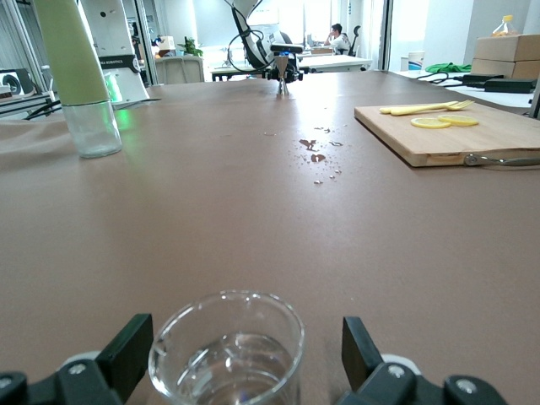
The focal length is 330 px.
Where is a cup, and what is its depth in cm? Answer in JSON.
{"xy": [227, 345], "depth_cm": 16.6}
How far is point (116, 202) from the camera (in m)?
0.35
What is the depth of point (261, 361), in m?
0.16
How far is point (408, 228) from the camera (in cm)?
26.9
